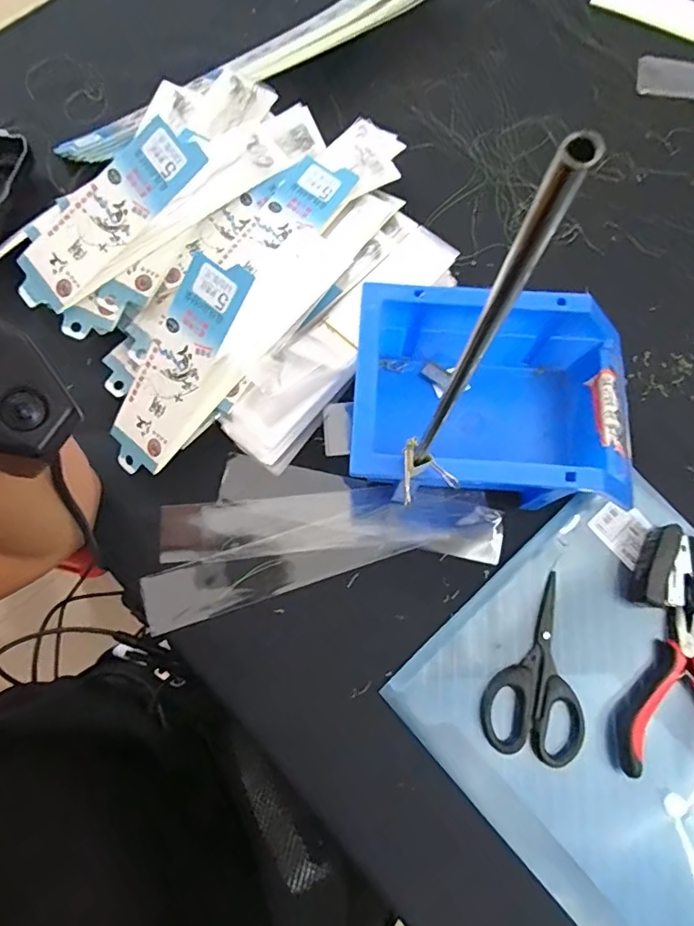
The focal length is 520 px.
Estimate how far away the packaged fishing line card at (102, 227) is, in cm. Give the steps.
Edges: (187, 131), (28, 299)
Actual size across the line of sight ≈ 15.9 cm
Apparent size = √((187 − 28)² + (299 − 131)²) = 231 px
Distance = focal length × actual size / apparent size = 520 × 15.9 / 231 = 35.8 cm
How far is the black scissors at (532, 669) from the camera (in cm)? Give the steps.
Edges: (546, 580), (579, 751)
Actual size across the line of sight ≈ 11.3 cm
Apparent size = √((579 − 546)² + (751 − 580)²) = 174 px
Distance = focal length × actual size / apparent size = 520 × 11.3 / 174 = 33.8 cm
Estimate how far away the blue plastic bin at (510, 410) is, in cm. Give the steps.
Edges: (353, 395), (627, 395)
Actual size across the line of sight ≈ 18.5 cm
Apparent size = 627 − 353 = 274 px
Distance = focal length × actual size / apparent size = 520 × 18.5 / 274 = 35.1 cm
